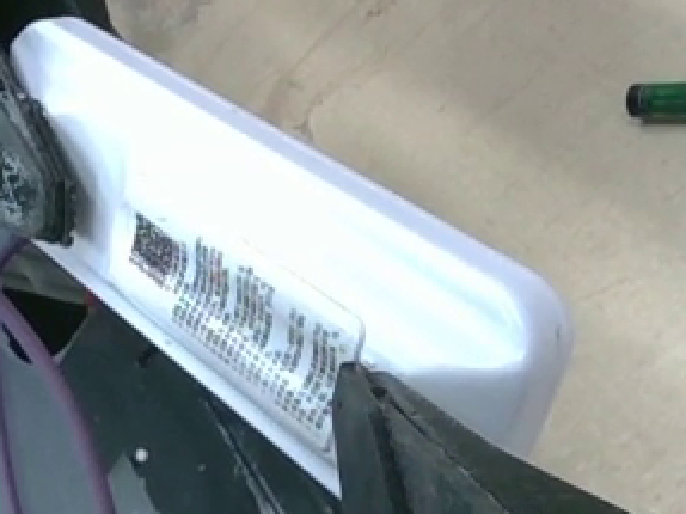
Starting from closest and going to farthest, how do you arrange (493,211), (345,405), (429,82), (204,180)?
(345,405), (204,180), (493,211), (429,82)

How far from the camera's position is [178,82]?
0.609 feet

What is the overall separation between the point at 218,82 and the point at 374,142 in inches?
3.90

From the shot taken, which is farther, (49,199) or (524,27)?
(524,27)

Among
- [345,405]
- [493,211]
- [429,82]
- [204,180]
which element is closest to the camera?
[345,405]

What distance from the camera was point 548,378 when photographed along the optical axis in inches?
5.81

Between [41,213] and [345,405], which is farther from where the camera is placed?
[41,213]

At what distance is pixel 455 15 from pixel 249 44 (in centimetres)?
10.7

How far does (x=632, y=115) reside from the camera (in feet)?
1.023

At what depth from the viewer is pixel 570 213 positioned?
32.7 cm

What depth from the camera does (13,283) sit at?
51.1cm

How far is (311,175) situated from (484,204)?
191 mm

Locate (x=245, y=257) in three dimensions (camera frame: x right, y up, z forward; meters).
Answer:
(-0.016, 0.000, 0.166)

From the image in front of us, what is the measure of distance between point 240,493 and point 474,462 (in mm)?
296

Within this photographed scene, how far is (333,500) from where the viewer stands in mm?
363

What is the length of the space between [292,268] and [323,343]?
0.041 ft

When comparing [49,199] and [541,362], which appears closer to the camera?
[541,362]

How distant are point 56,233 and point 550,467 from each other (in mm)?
180

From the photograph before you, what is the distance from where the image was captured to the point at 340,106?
399 mm

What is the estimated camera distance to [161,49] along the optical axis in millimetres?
485

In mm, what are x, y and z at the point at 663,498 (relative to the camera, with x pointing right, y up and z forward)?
(82, -63, 294)

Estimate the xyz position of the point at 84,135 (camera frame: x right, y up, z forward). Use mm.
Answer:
(-48, 23, 189)

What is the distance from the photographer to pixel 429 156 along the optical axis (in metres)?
0.366
